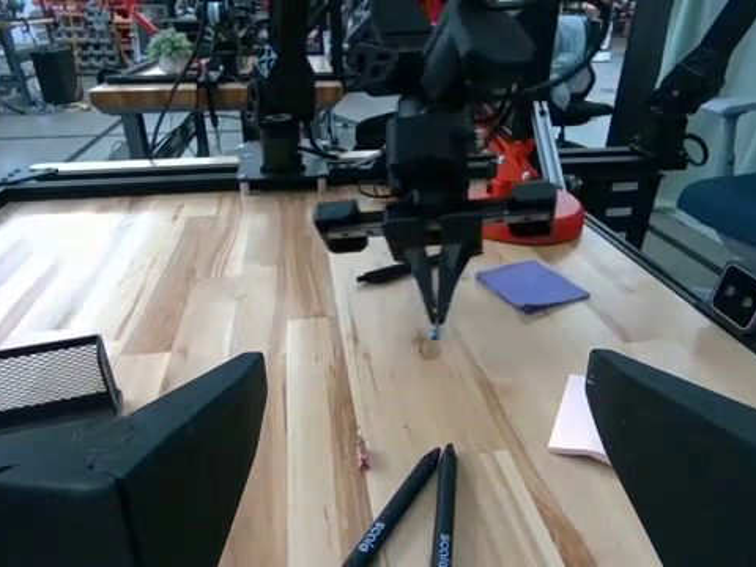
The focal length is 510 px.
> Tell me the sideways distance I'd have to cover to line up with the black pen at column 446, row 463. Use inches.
Just about 0.9 in to the right.
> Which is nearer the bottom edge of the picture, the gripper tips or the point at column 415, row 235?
The gripper tips are closer to the bottom edge than the point at column 415, row 235.
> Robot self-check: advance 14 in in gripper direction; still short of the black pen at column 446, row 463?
No.
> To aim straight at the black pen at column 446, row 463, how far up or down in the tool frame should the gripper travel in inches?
Roughly 5.6 in down.
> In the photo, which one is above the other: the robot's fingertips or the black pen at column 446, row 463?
The robot's fingertips appear above the black pen at column 446, row 463 in the photo.
